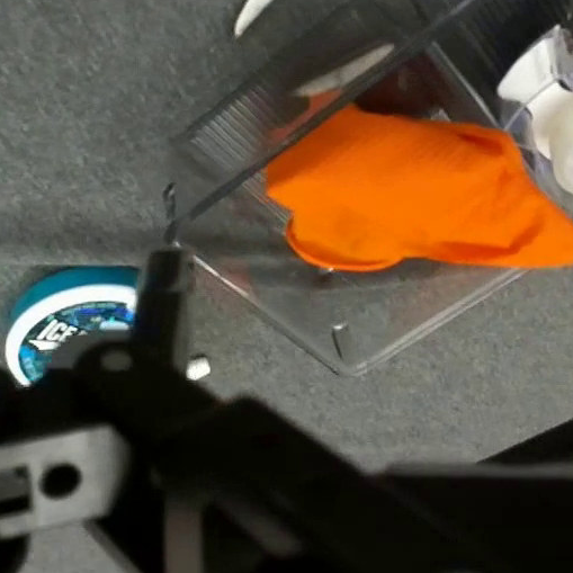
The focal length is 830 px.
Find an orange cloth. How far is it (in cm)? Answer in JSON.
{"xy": [400, 187], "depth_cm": 27.1}
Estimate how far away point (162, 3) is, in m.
0.294
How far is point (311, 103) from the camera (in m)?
0.309
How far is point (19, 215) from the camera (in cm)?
34.1
